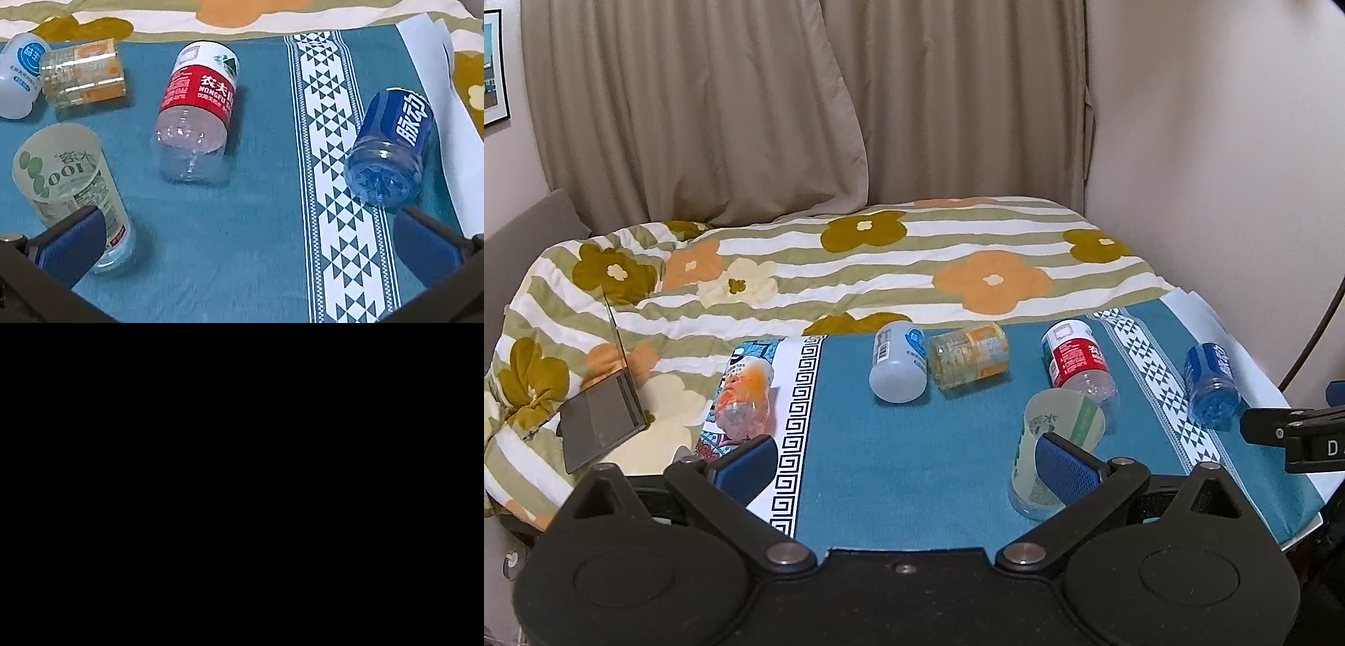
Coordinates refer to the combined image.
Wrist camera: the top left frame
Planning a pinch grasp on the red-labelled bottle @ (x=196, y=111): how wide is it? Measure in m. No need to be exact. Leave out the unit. 0.06
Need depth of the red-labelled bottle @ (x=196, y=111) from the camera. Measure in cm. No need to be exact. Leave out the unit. 36
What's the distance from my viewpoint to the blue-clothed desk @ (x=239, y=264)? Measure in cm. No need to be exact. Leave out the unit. 33
